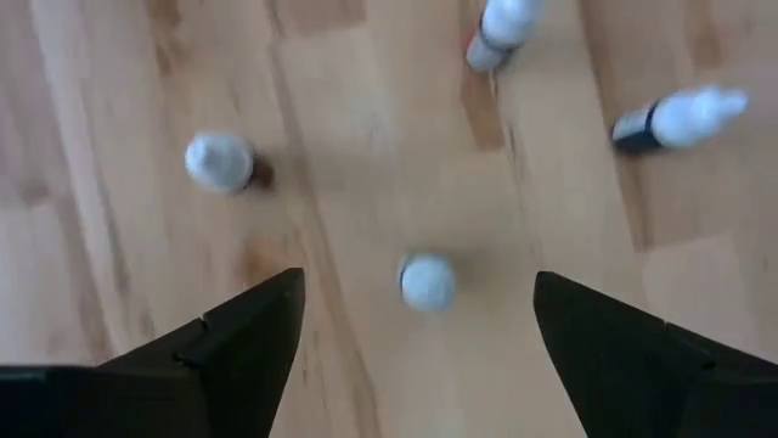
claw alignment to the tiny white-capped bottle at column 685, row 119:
right 88 millimeters, up 43 millimeters
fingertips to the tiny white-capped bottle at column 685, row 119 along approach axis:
38 millimeters
